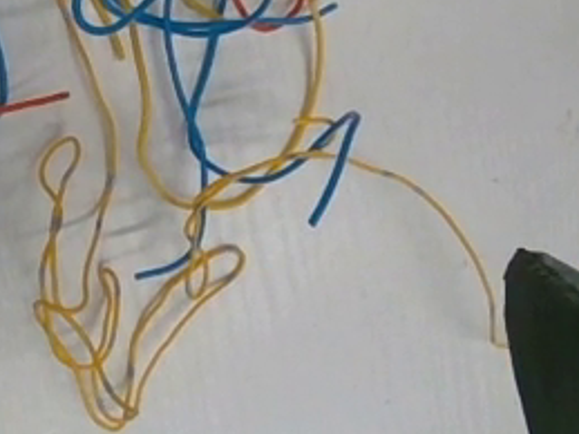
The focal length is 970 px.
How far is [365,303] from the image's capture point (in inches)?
12.34

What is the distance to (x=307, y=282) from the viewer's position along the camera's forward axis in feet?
0.997

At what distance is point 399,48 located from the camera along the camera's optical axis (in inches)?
11.55

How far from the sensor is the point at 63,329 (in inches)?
10.96

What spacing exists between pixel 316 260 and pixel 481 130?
6.7 cm

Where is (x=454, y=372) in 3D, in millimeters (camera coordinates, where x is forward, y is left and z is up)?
(334, -54, -52)

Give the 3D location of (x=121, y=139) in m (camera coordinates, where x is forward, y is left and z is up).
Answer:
(0.269, 0.048, 0.022)

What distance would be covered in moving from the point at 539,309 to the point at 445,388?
0.676 feet

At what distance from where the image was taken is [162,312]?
0.946 feet

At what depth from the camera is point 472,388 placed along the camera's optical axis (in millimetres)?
339

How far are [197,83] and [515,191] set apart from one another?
0.377ft

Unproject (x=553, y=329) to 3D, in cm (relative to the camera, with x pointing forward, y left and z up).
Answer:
(12.9, -3.4, -1.4)

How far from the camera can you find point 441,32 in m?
0.297

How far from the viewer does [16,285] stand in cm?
26.9

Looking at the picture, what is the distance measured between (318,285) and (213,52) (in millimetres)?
81

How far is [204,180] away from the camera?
0.281 metres
